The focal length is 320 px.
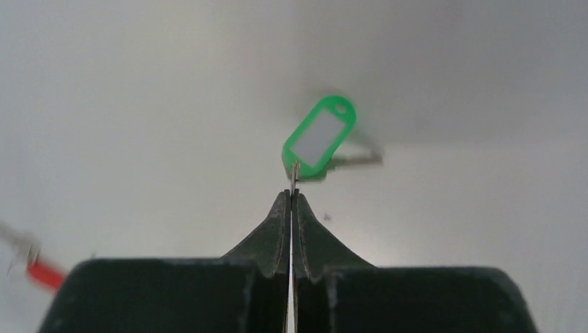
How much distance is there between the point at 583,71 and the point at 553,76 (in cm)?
1.1

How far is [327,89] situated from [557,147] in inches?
4.45

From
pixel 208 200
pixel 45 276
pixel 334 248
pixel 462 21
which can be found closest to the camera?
pixel 334 248

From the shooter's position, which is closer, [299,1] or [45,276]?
[299,1]

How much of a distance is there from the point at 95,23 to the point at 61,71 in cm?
4.5

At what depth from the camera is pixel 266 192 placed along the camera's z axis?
7.67 inches

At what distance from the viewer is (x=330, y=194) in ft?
0.603

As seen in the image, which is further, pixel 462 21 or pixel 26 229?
pixel 26 229

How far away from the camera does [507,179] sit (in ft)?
0.515

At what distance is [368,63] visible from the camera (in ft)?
0.522

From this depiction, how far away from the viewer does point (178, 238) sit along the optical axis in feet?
0.731

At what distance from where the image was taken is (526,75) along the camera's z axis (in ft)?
0.468

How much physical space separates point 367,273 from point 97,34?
229 millimetres

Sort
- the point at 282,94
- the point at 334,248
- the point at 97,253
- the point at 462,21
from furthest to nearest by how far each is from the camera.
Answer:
the point at 97,253, the point at 282,94, the point at 462,21, the point at 334,248

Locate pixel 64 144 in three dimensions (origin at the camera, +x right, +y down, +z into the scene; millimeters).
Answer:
(-166, -16, 227)

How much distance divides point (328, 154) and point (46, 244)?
0.257 metres

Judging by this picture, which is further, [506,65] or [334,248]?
[506,65]

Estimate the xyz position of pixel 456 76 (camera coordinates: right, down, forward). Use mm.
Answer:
(78, -43, 150)

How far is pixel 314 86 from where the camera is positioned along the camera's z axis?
16.9 cm

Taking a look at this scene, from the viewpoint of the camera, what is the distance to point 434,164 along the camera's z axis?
16.4cm

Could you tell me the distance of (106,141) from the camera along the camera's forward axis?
0.711 ft

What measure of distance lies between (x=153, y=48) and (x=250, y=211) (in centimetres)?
11.5

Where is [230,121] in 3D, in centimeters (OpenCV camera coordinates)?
(-3.8, -2.7, 18.8)
